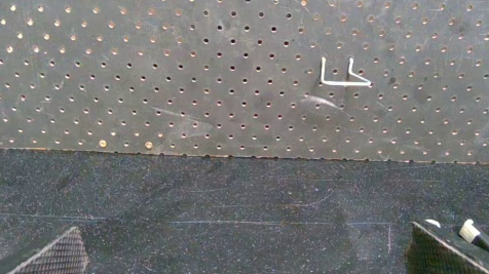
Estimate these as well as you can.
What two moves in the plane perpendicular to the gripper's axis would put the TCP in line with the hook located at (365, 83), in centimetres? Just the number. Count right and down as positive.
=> [11, 4]
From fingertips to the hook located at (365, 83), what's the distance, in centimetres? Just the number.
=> 27
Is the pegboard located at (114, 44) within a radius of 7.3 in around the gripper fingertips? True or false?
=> False
